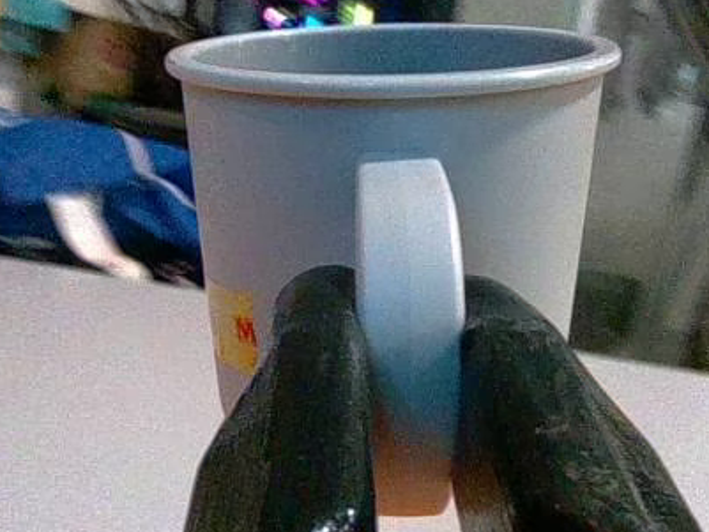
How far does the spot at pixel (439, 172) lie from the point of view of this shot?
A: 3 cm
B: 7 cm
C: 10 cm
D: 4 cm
C
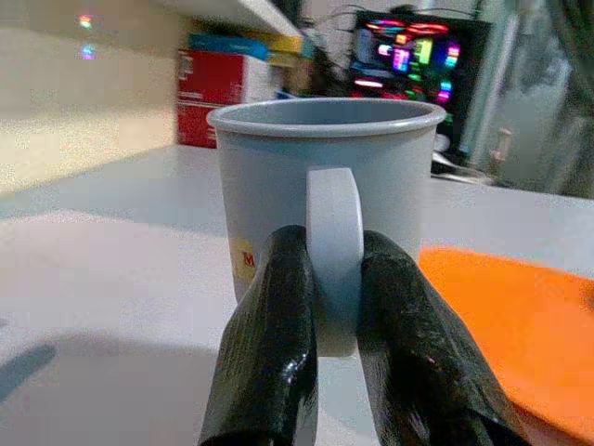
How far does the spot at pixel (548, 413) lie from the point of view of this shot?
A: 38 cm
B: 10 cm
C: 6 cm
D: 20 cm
D
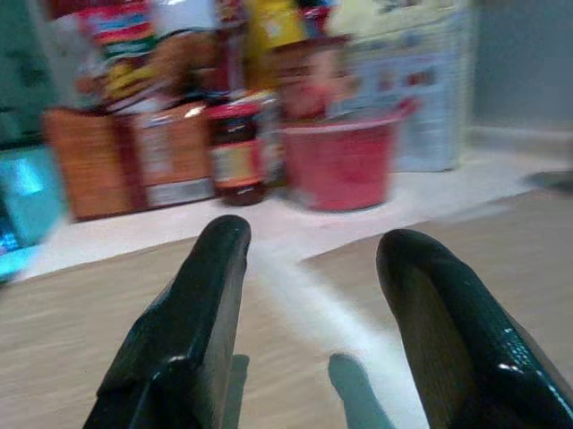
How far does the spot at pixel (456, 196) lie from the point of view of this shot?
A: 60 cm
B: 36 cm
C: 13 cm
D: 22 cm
B
